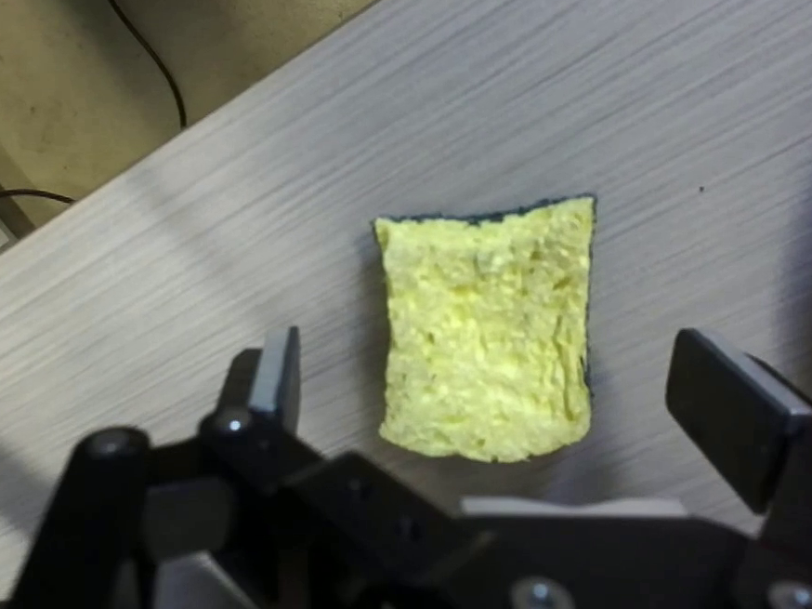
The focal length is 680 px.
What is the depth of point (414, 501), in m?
0.09
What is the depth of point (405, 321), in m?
0.16
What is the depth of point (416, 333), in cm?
16.3
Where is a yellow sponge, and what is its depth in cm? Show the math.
Location: (487, 312)
Endpoints: (389, 333), (586, 329)
Span in pixels = sqrt((586 - 389)^2 + (333 - 329)^2) = 197 px
True span ≈ 4.6 cm
Distance = focal length * true span / span in pixels = 680 * 4.6 / 197 = 15.9 cm
